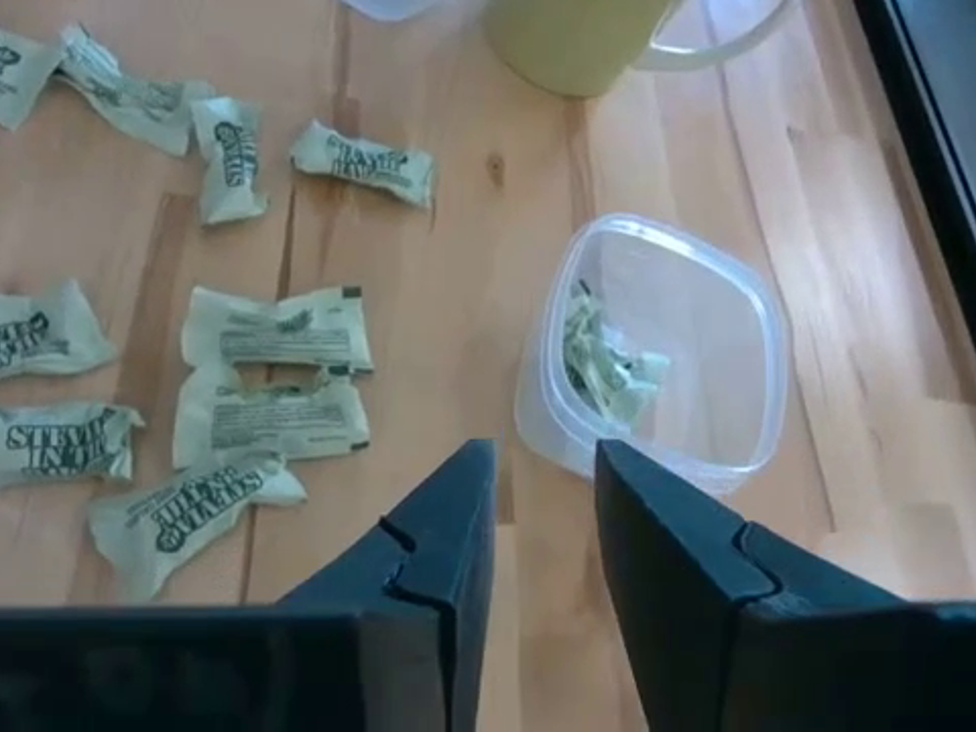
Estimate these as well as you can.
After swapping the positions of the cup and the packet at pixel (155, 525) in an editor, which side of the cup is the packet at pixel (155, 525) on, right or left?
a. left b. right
b
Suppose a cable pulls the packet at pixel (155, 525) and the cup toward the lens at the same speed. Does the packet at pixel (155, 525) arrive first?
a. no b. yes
b
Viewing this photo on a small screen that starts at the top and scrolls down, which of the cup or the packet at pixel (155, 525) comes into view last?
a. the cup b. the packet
b
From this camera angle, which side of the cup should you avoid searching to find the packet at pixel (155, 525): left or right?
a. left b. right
b
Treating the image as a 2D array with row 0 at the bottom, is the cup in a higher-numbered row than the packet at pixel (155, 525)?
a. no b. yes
b
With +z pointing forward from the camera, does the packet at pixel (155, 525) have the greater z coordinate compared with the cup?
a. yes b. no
b
